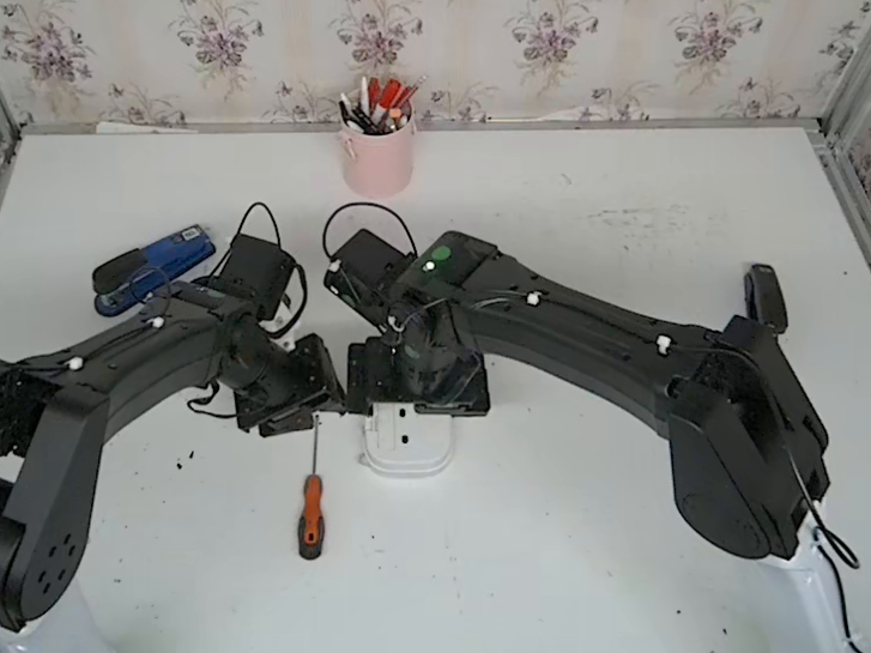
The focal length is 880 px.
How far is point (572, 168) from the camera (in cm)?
120.6
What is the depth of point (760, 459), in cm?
52.3
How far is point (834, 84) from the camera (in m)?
1.228
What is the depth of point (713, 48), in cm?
119.3
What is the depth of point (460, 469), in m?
0.912
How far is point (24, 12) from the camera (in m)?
1.117
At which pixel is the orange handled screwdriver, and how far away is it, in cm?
(312, 526), 85.3 cm
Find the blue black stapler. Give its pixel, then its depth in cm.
(124, 273), 101.8 cm
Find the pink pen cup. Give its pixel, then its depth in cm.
(381, 165), 114.8 cm
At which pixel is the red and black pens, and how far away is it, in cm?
(381, 109), 111.1 cm
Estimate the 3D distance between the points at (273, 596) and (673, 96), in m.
0.847
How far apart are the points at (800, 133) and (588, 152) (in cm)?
30.2
